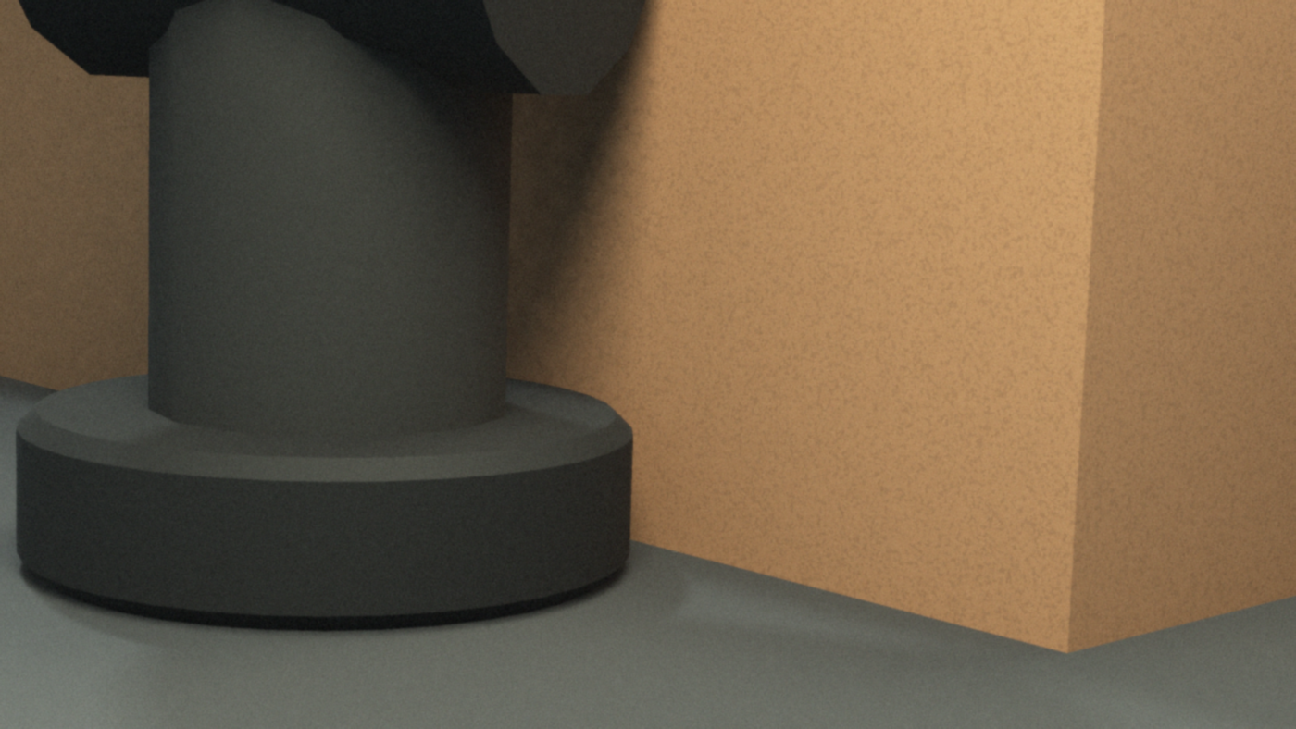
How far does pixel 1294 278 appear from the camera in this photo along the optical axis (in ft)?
1.680

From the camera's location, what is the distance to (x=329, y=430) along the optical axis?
1.605 feet

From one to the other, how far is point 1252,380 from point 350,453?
0.192 meters

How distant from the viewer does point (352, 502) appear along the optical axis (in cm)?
46.4

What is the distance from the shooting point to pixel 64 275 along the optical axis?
753 mm

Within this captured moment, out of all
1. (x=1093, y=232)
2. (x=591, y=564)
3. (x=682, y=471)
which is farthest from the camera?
(x=682, y=471)

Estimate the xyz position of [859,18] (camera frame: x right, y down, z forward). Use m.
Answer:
(0.045, -0.073, 0.500)

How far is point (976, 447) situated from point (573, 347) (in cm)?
12.6

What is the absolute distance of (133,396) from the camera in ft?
1.750

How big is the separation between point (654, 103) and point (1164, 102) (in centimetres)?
12.7

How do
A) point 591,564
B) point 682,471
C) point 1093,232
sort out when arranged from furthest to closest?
point 682,471 → point 591,564 → point 1093,232

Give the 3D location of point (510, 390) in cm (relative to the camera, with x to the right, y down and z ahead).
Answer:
(-3.2, 0.6, 56.0)

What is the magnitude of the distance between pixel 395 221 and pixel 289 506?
0.213 feet

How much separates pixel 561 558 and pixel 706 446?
0.065 m

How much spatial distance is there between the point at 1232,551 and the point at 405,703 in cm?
19.1

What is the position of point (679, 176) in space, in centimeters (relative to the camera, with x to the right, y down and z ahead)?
(0.7, -4.3, 54.4)

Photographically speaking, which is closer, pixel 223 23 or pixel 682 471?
pixel 223 23

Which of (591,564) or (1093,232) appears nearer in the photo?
(1093,232)

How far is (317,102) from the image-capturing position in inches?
18.87

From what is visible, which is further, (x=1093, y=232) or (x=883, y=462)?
(x=883, y=462)

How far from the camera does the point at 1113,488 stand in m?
0.476

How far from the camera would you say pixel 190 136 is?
0.491 m

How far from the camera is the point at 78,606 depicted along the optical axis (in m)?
0.484
